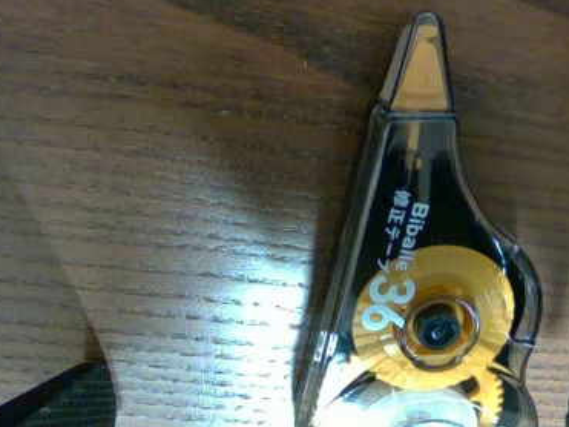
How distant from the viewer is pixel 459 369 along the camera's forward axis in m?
0.085

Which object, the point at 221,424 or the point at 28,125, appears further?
the point at 221,424

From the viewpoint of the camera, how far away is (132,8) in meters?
0.074

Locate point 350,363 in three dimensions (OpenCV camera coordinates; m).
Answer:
(0.012, 0.026, 0.086)

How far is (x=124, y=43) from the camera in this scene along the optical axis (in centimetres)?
7.6

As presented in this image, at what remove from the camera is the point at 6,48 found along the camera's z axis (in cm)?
7.5

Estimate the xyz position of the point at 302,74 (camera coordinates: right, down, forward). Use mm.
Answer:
(3, -22, 78)

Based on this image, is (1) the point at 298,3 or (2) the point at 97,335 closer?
(1) the point at 298,3

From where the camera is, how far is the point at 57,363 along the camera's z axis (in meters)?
0.097

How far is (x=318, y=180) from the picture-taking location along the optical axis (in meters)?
0.085

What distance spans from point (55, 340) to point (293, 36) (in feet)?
0.225

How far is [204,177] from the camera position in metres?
0.084

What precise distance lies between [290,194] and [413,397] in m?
0.042

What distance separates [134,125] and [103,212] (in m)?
0.016

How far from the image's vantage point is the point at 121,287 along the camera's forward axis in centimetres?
9.1

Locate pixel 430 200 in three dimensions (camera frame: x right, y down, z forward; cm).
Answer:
(2.2, -0.2, 7.4)

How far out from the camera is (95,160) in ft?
0.269

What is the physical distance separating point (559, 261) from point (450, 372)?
1.26 inches

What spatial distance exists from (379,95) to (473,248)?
29mm

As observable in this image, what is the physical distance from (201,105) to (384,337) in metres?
0.048

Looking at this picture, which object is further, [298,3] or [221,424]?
[221,424]
